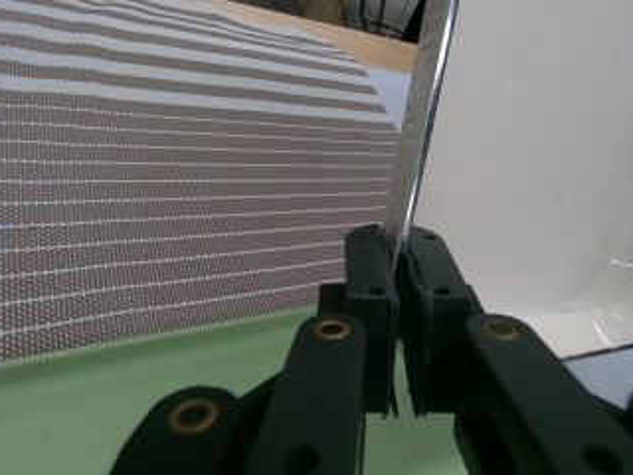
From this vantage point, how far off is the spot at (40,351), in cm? 18.1 centimetres, roughly.
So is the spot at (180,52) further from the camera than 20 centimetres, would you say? yes
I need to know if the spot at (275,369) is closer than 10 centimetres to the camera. no
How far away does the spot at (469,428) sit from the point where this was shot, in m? It's roughly 0.071 metres from the lens.
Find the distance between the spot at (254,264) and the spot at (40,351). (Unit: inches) ~4.1 inches
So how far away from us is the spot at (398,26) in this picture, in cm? I'd estimate 171.4 centimetres.
